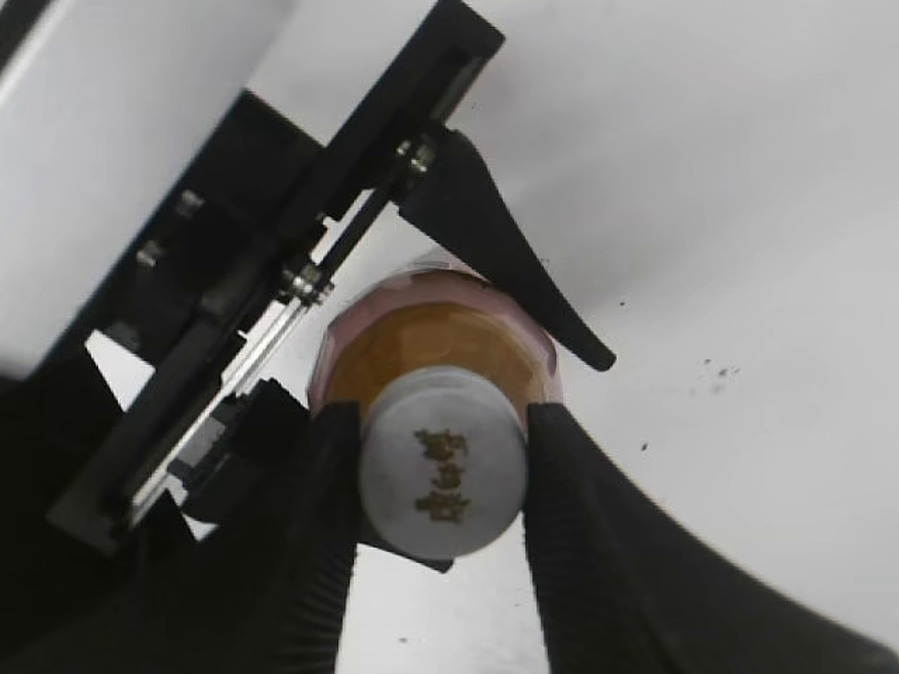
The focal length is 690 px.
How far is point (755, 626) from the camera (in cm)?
6.1
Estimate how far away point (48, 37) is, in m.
0.073
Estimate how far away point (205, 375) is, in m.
0.157
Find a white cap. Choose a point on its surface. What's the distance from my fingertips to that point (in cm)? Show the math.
Where the fingertips would meet: at (446, 455), depth ~ 12.1 cm
White cap: at (444, 459), depth ~ 11.0 cm
Forward = object depth - fingertip depth = 11.0 - 12.1 = -1.1 cm
Right of the fingertips ~ 0.0 cm
Down from the fingertips ~ -0.2 cm
Straight-line distance = sqrt(forward**2 + right**2 + down**2) = sqrt((-1.1)**2 + 0.0**2 + (-0.2)**2) = 1.1 cm
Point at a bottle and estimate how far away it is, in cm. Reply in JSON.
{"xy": [472, 354], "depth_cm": 13.8}
